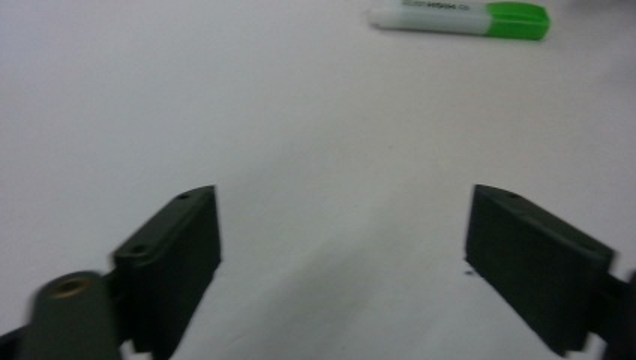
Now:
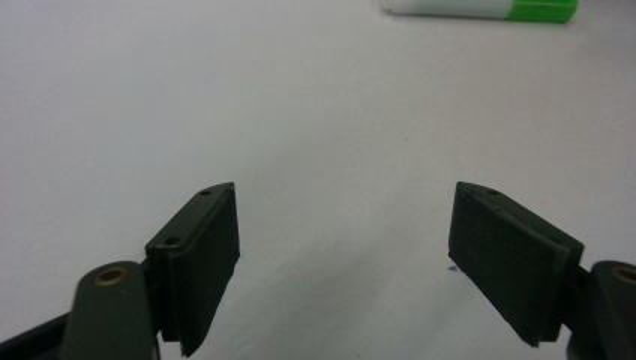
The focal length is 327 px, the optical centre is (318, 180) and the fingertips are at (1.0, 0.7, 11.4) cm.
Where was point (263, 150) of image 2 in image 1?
[253, 156]
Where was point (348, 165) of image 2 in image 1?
[336, 171]
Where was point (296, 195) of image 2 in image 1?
[285, 199]
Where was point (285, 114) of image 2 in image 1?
[276, 122]
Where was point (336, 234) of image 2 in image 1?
[326, 237]
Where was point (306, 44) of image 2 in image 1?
[298, 55]
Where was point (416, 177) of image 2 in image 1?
[401, 183]
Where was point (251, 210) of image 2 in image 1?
[240, 214]
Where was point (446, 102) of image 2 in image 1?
[430, 112]
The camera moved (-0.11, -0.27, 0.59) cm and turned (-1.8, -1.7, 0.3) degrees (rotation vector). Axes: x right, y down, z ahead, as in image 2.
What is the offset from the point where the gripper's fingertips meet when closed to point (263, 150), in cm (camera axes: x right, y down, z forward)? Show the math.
Match in image 1: (253, 156)
Lens distortion: small
Without the rotation = (253, 156) rotated by (1.8, 1.7, -0.3) degrees = (263, 146)
Disparity in y = 146 - 150 = -4 px, too small to triangulate
Estimated depth: about 16.7 cm
Right of the camera = (x - centre x) * depth / focal length = (263 - 318) * 16.7 / 327 = -2.8 cm
Down from the camera = (y - centre y) * depth / focal length = (150 - 180) * 16.7 / 327 = -1.5 cm
Offset = (right, down, depth) - fingertips = (-2.8, -1.5, 16.7) - (1.0, 0.7, 11.4) = (-3.8, -2.2, 5.3) cm
Would closing now pinch that exact spot? no
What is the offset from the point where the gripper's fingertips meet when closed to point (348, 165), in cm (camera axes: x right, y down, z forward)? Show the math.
Match in image 1: (336, 171)
Lens distortion: small
Without the rotation = (336, 171) rotated by (1.8, 1.7, -0.3) degrees = (346, 161)
Disparity in y = 161 - 165 = -4 px, too small to triangulate
Estimated depth: about 16.1 cm
Right of the camera = (x - centre x) * depth / focal length = (348 - 318) * 16.1 / 327 = 1.5 cm
Down from the camera = (y - centre y) * depth / focal length = (165 - 180) * 16.1 / 327 = -0.7 cm
Offset = (right, down, depth) - fingertips = (1.5, -0.7, 16.1) - (1.0, 0.7, 11.4) = (0.5, -1.4, 4.7) cm
Would closing now pinch that exact spot? no
